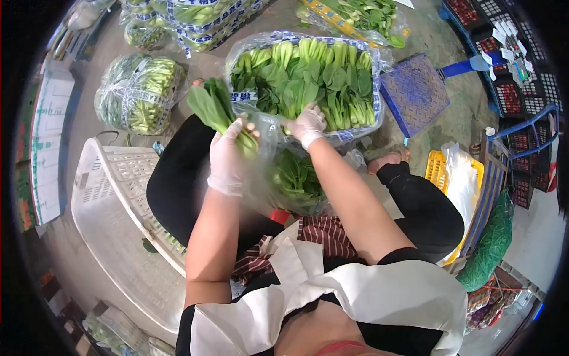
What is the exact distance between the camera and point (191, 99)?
0.285 m

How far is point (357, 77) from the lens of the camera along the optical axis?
52.1cm

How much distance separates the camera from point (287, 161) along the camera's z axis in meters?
0.518

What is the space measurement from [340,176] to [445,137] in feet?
2.869

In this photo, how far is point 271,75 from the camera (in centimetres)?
50.5

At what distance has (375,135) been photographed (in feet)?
2.368

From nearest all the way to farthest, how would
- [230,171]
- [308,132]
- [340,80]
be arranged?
[230,171] < [308,132] < [340,80]

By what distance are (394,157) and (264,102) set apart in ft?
1.797

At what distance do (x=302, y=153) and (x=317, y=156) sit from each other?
0.434ft

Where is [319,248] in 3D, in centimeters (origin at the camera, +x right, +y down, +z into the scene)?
(4.9, 14.1, 32.6)

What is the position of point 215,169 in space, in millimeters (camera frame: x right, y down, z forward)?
(-134, -9, 292)

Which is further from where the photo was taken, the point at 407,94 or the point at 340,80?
the point at 407,94

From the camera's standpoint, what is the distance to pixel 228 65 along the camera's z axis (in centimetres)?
47.4

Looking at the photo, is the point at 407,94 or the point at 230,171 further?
the point at 407,94

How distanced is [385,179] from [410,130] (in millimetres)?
261

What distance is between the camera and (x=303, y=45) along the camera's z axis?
0.452 m

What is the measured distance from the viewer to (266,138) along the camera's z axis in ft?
1.236

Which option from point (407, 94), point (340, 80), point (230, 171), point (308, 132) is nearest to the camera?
point (230, 171)

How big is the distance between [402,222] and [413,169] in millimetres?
379

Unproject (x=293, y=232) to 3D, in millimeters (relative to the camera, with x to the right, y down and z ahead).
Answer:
(-2, 135, 410)

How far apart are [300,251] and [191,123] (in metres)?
0.366

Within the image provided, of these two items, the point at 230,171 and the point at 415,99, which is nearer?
the point at 230,171

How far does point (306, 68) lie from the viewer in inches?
18.52
